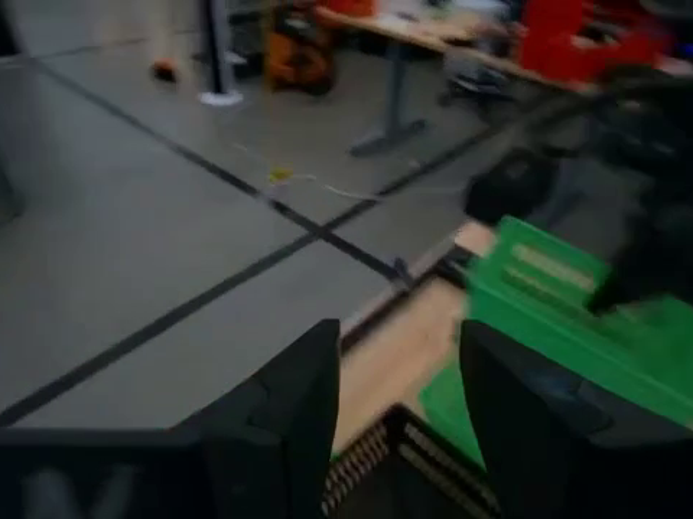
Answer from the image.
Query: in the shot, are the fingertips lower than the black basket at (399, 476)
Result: No.
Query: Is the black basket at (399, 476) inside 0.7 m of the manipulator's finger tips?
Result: Yes.
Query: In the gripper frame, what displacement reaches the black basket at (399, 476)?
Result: Right by 0.017 m, down by 0.245 m, forward by 0.209 m.
